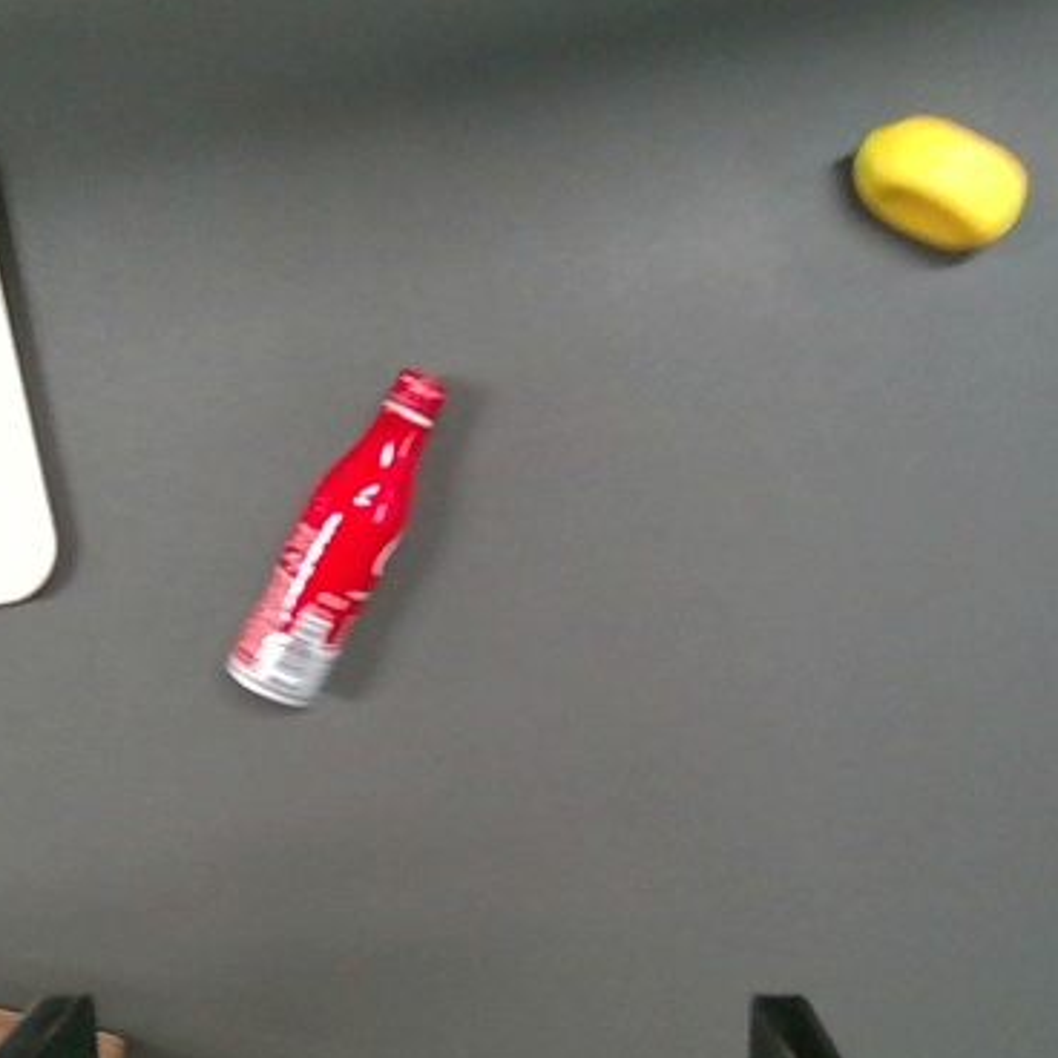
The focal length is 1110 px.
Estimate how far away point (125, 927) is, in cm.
65.8
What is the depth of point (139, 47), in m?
0.59
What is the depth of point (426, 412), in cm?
57.2
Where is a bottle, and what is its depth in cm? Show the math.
Position in the image: (349, 527)
Edge pixels: (264, 694), (426, 377)
Apparent size = sqrt((426 - 264)**2 + (694 - 377)**2) = 356 px
Real size ~ 18.5 cm
Depth = focal length * real size / apparent size = 1110 * 18.5 / 356 = 57.7 cm
